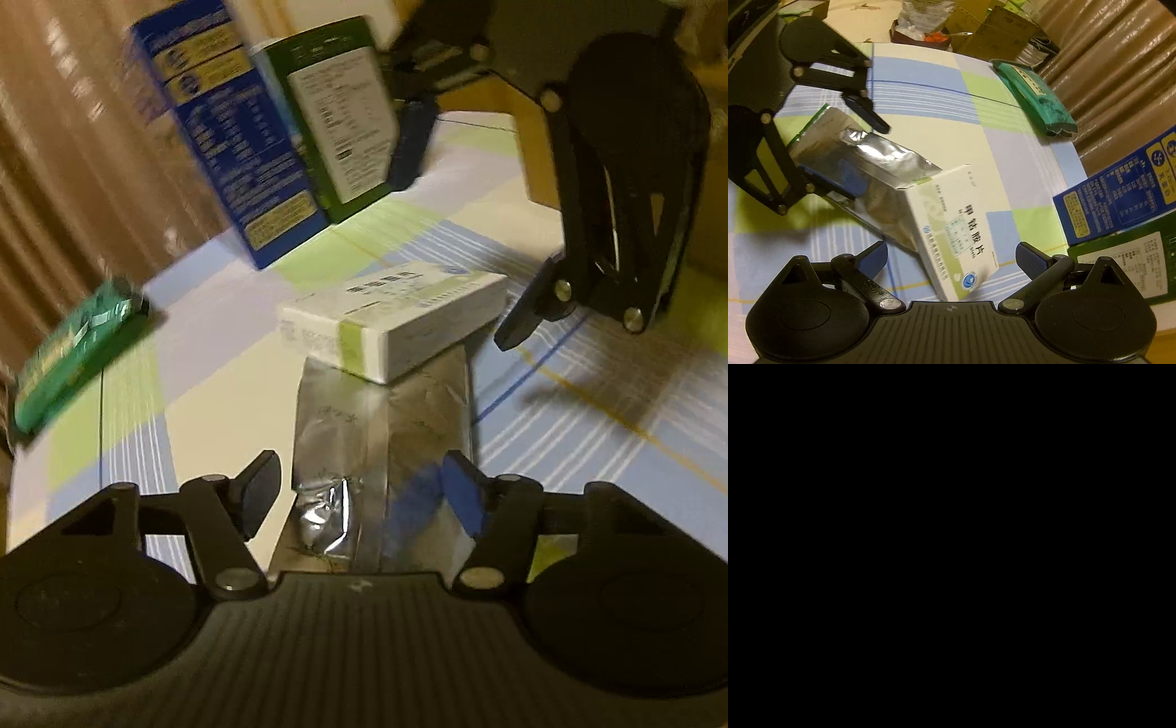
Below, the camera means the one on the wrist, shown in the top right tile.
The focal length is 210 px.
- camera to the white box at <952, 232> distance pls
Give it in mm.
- About 163 mm.
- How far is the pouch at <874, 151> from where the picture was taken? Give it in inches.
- Maybe 6.4 in.
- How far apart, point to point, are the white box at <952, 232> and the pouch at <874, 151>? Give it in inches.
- It comes to 3.6 in.
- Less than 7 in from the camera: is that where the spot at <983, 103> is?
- no
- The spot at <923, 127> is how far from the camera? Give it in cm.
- 26.1 cm.
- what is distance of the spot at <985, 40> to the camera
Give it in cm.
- Around 81.5 cm.
